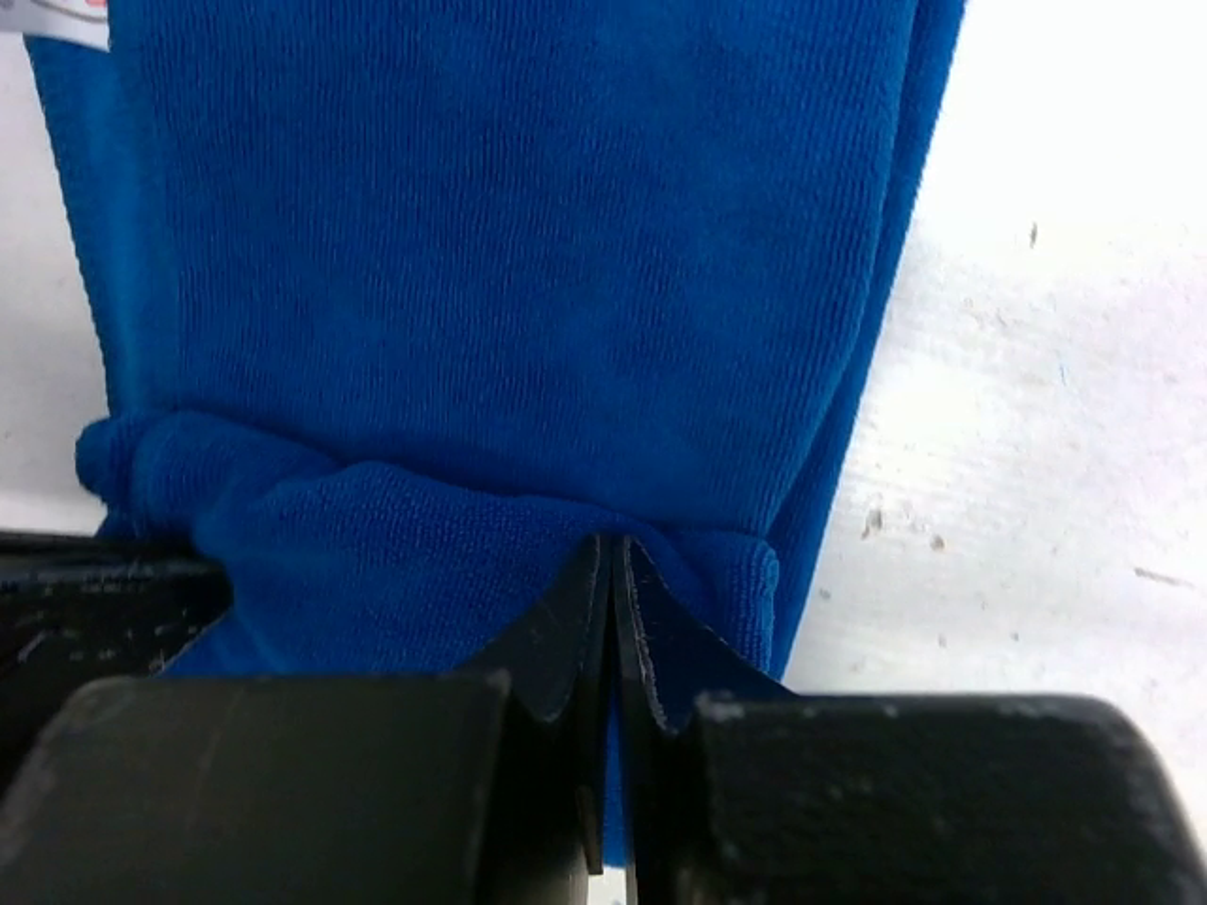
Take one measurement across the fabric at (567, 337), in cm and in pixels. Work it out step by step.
Physical size ≈ 16.2 cm
Endpoints: (100, 337), (876, 337)
Size in the image = 876 - 100 = 776 px
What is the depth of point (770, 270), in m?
0.126
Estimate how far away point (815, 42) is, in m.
0.111
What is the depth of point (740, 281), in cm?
12.8
